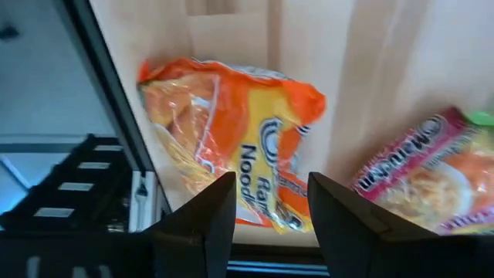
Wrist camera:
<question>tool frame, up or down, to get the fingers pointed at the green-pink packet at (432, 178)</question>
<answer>down</answer>
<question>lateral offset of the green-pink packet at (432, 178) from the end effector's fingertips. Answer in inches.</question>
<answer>right: 4.1</answer>
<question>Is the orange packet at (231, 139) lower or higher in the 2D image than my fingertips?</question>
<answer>Higher</answer>
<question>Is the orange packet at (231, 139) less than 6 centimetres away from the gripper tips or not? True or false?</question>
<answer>True</answer>
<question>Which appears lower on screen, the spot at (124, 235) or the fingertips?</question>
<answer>The spot at (124, 235)</answer>
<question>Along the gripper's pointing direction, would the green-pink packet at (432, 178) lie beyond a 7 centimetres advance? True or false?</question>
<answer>False</answer>
